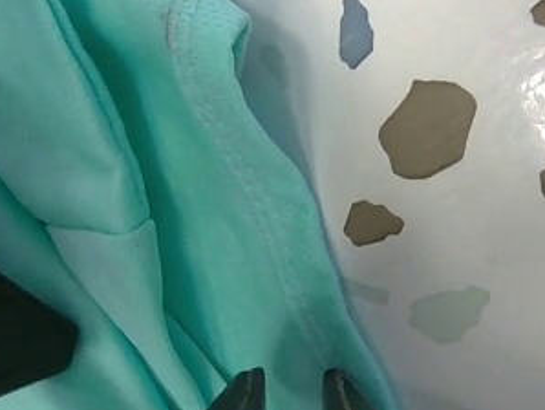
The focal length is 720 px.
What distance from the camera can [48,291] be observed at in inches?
6.85

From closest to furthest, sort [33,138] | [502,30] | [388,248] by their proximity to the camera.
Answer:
[502,30] → [388,248] → [33,138]

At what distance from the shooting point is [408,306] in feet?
0.431

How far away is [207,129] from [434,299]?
52mm

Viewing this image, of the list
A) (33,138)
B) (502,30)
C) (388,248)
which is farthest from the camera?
(33,138)

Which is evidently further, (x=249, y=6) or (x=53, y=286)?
(x=53, y=286)

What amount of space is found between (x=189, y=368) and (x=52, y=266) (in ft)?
0.137

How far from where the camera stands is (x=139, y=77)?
0.145m

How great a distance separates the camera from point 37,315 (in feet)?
0.547

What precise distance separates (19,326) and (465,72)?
11.1 centimetres

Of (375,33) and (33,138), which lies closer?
(375,33)

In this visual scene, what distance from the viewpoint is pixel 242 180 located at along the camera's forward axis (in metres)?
0.139

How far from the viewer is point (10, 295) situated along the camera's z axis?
163 mm

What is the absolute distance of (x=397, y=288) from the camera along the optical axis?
132 mm

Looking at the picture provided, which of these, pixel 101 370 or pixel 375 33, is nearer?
pixel 375 33

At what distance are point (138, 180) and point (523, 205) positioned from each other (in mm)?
76

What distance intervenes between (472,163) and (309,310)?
4.4 centimetres

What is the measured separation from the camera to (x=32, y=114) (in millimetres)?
154

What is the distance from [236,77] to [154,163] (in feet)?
0.098

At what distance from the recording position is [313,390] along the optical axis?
0.146 metres

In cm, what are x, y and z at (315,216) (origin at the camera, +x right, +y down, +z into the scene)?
(0.8, 0.2, 13.8)

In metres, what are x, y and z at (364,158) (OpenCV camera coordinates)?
(0.016, -0.008, 0.129)

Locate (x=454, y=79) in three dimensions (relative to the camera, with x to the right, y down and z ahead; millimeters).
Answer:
(29, -19, 115)
